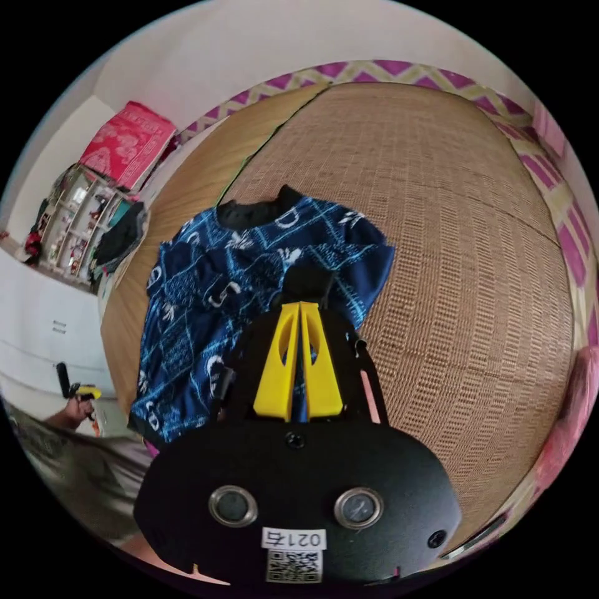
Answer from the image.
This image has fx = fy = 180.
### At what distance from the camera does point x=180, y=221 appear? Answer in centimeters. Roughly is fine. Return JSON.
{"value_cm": 43}

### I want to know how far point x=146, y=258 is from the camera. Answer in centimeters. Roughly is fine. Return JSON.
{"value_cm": 47}

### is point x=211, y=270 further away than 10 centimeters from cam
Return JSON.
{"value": true}

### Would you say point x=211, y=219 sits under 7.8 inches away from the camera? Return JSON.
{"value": false}

